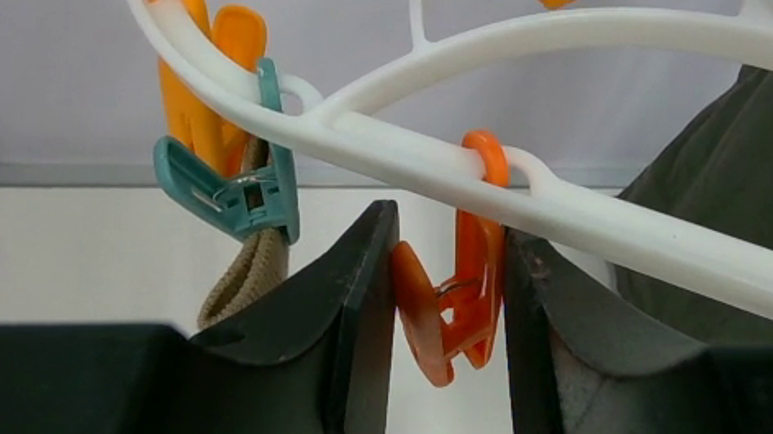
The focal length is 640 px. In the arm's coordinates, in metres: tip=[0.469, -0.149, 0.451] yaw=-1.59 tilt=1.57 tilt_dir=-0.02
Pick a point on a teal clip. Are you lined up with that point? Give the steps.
Teal clip: pixel (256, 200)
Where the gripper would land, going straight down: (444, 217)
Gap right in the picture ≈ -0.044 m
Gap up in the picture ≈ 0.002 m
Picture right, in the arm's axes = (cos(yaw), sin(yaw)) = (cos(-1.59), sin(-1.59)) = (-0.019, -1.000)
Picture up, in the arm's axes = (-sin(yaw), cos(yaw)) = (1.000, -0.019)
Move = gap right * picture right + gap up * picture up = -0.044 * (-0.019, -1.000) + 0.002 * (1.000, -0.019) = (0.003, 0.044) m
Target = tip + move = (0.469, -0.149) + (0.003, 0.044) = (0.472, -0.105) m
Distance to move = sqrt(0.003^2 + 0.044^2) = 0.044 m
Lined up (within 0.02 m)? 0.044 >= 0.02, so no
